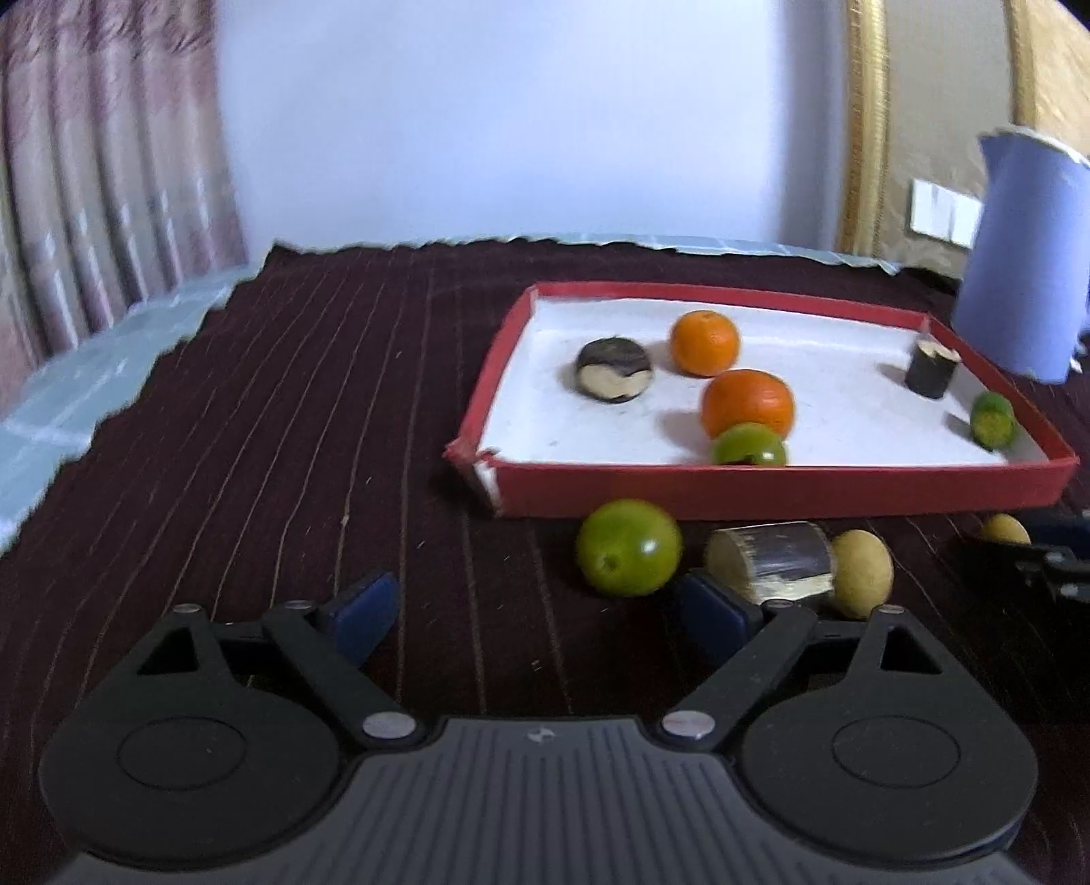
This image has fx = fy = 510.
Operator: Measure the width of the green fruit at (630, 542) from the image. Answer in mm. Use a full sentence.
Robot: The green fruit at (630, 542) has a width of 34 mm.
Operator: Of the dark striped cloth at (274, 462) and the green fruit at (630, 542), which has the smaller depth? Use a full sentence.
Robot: Depth-wise, of the dark striped cloth at (274, 462) and the green fruit at (630, 542), the nearer is the green fruit.
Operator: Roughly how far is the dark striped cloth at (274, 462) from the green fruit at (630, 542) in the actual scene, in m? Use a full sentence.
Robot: The actual distance between the dark striped cloth at (274, 462) and the green fruit at (630, 542) is close to 0.182 m.
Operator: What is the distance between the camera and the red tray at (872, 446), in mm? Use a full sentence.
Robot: In this image, the depth of the red tray at (872, 446) is roughly 223 mm.
